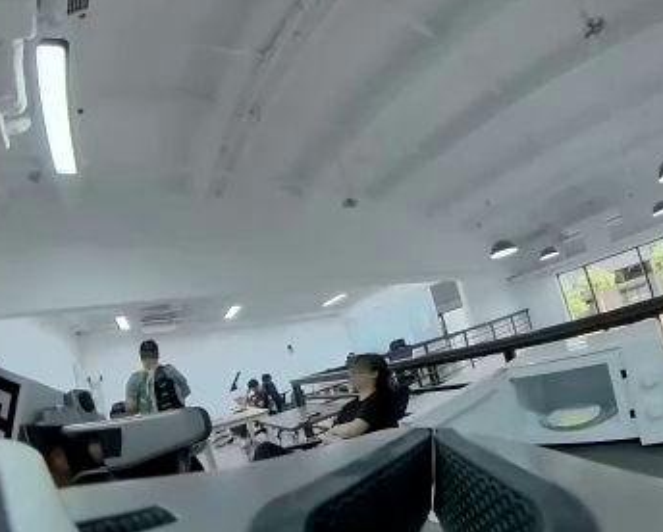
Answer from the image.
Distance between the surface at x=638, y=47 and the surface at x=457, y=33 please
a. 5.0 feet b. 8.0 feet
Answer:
b.
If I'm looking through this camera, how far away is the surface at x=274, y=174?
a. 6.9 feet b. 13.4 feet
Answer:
b.
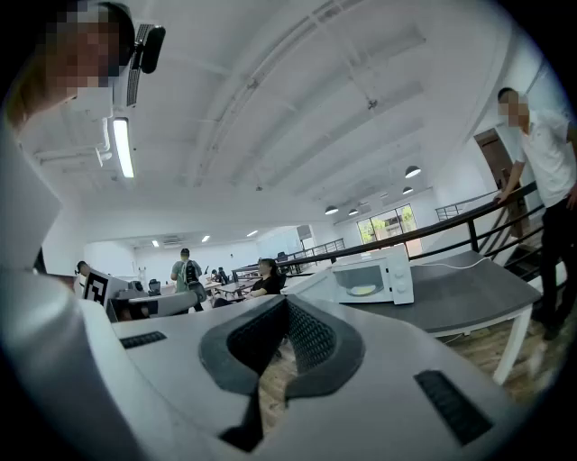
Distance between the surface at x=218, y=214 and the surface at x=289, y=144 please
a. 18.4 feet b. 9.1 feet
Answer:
b.
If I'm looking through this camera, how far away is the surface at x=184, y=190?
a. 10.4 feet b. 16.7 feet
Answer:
a.
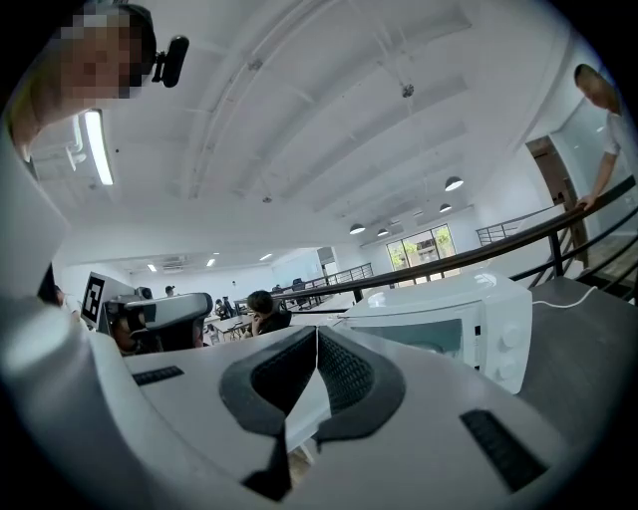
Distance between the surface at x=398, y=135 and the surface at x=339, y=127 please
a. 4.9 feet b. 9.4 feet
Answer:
a.
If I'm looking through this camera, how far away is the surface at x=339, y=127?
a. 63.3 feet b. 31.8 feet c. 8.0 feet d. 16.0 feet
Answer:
c.
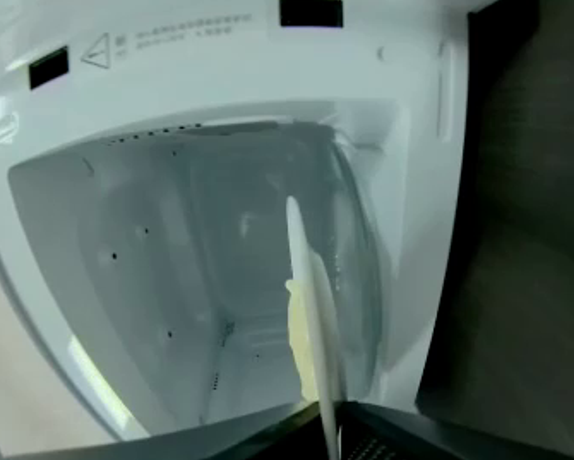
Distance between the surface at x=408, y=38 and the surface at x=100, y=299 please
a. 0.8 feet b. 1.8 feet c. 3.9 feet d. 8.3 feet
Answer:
a.
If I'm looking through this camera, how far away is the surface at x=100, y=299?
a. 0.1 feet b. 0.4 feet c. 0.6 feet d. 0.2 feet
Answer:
c.
